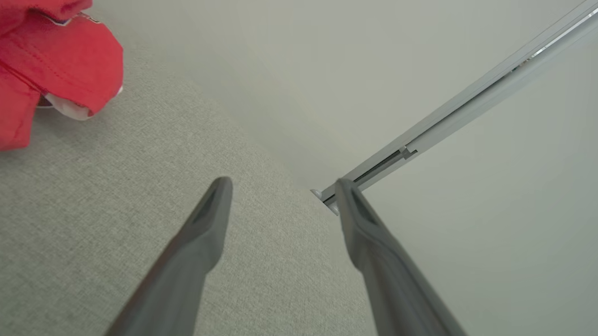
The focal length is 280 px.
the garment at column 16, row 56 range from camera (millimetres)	146
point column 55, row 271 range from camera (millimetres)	141
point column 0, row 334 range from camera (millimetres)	113
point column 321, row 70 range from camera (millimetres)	618
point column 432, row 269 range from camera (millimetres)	851
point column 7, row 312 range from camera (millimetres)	118
